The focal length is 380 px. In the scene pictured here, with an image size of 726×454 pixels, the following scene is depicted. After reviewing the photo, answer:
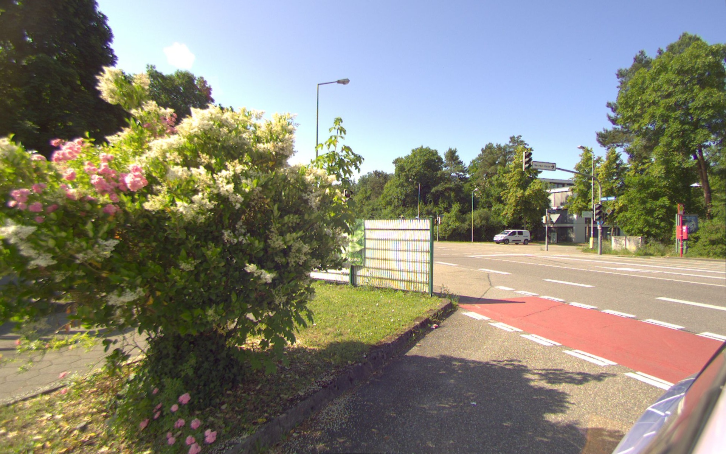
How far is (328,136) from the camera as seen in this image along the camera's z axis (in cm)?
386

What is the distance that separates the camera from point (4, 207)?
5.70 feet

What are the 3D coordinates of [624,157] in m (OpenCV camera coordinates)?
(28.55, -6.72, 40.17)

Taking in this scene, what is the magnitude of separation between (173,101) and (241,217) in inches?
42.5

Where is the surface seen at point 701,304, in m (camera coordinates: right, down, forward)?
(6.10, 1.40, 6.67)

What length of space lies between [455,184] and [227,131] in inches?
2414

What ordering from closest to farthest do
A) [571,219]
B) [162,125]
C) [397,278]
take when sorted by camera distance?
[162,125] < [397,278] < [571,219]

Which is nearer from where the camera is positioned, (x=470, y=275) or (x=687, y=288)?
(x=687, y=288)

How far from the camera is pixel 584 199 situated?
55.0 metres

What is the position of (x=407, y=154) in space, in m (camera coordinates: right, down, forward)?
(8.88, -11.80, 67.75)

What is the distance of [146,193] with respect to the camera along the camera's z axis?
232 cm

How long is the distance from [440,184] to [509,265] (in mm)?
48565

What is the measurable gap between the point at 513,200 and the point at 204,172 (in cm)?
5203

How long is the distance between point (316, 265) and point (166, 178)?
7.09 metres

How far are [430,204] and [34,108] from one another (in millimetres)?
52162

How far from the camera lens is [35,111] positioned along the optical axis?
38.6 ft

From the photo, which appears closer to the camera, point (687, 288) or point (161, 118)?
point (161, 118)

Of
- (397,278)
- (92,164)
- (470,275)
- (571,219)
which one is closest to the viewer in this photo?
(92,164)

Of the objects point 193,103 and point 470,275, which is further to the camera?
point 470,275

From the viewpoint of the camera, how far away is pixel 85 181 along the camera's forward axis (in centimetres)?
205

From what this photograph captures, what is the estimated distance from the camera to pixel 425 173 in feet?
207

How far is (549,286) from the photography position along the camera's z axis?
8.70 m

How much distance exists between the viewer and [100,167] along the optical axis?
2.09 metres
